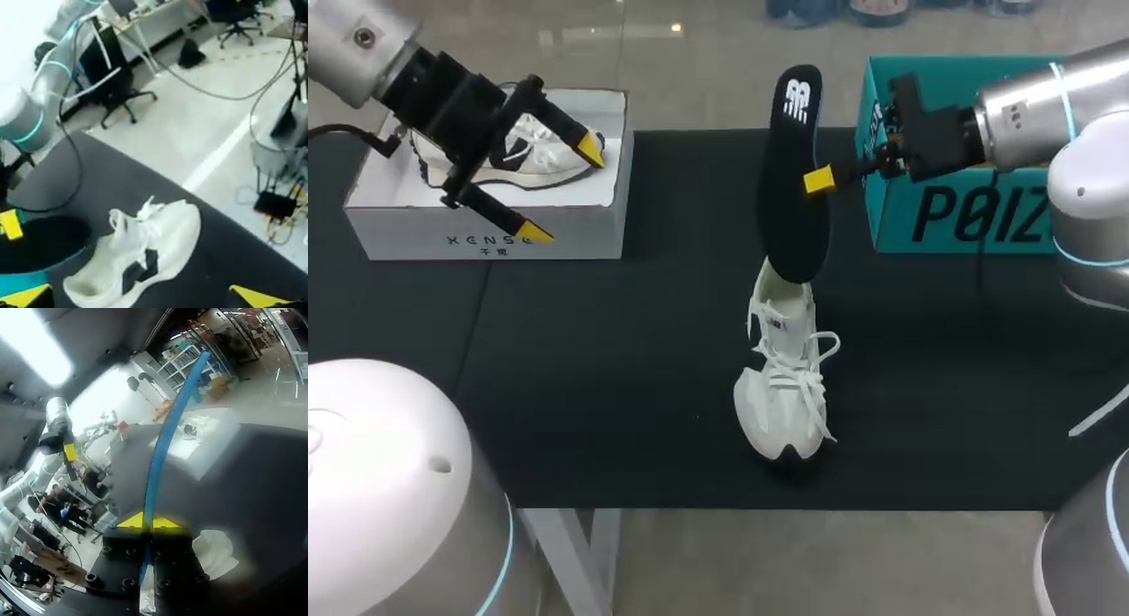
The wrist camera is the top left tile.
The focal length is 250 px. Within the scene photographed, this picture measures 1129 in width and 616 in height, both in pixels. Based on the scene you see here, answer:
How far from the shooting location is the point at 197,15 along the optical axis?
4.045 metres

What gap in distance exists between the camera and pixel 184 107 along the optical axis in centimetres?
227.4

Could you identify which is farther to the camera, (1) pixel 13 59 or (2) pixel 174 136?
(1) pixel 13 59

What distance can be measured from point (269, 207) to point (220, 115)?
3.459ft

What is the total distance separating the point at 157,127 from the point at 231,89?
79.1 cm

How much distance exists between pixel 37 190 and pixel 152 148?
125.8 centimetres

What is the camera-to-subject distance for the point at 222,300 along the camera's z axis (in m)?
0.341

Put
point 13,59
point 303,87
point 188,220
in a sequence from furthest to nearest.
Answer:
point 13,59 → point 303,87 → point 188,220

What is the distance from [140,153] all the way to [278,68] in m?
1.604

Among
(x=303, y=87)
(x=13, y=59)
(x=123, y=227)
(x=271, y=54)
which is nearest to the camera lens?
(x=123, y=227)

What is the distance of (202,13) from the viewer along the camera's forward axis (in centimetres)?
371.0

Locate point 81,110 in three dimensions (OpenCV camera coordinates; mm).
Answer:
(-1029, -650, 3402)

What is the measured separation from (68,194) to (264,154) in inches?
35.05

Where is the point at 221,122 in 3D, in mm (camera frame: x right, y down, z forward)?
(536, -264, 1892)

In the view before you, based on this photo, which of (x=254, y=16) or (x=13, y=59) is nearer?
(x=13, y=59)

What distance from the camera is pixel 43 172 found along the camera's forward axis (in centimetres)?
92.9

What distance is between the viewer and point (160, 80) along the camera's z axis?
9.636 ft

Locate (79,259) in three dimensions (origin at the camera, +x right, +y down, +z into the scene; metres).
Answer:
(-0.181, 0.251, 0.530)

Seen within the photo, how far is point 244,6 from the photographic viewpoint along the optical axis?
272.6 centimetres

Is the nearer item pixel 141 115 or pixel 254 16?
pixel 141 115

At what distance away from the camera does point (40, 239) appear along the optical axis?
29.9 centimetres

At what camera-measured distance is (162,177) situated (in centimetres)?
61.1

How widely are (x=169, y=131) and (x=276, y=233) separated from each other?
1308mm
